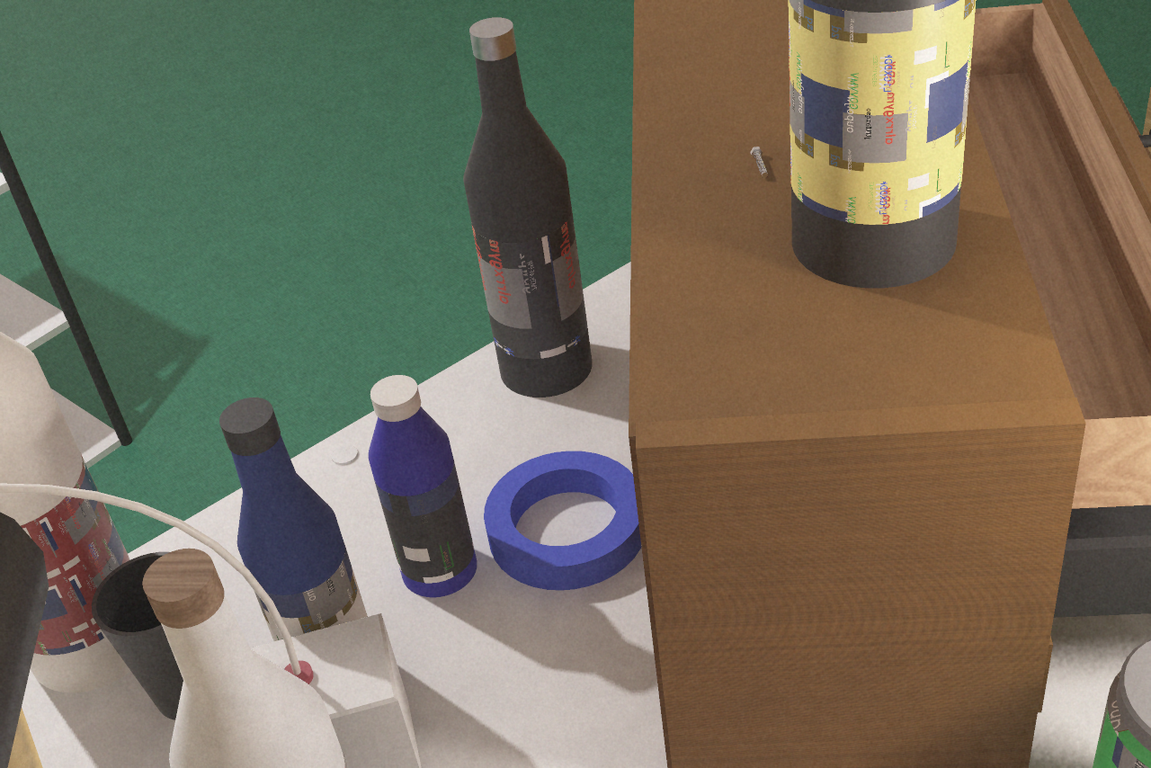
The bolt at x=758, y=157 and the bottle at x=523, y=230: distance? 235 millimeters
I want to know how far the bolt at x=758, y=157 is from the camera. 831 millimeters
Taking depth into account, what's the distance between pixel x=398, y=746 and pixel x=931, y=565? 329 millimeters
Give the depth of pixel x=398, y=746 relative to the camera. 820 millimeters
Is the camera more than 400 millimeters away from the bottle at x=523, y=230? Yes
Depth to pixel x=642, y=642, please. 917 millimeters
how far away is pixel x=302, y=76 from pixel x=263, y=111 169 millimeters
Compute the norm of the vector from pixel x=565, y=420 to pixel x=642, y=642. 231 millimeters
